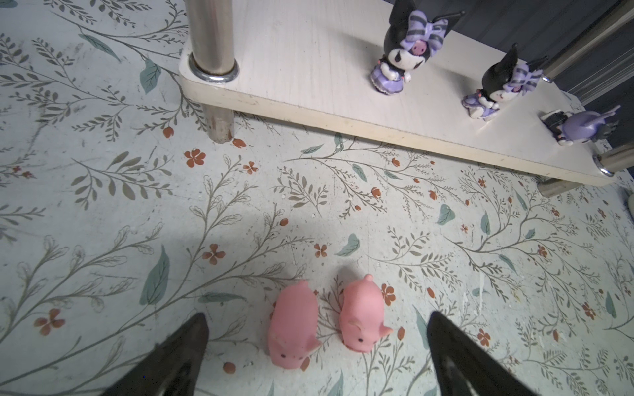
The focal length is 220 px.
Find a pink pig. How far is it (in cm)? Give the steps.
Position in the image: (362, 315)
Endpoints: (339, 321), (383, 308)
Size in the image = sqrt((383 - 339)**2 + (321 - 308)**2) = 46 px
Real size ~ 3.3 cm
Distance from the camera = focal length * real size / size in the image = 220 * 3.3 / 46 = 15.8 cm
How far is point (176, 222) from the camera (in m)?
0.164
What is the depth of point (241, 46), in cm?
16.6
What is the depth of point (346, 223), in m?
0.209
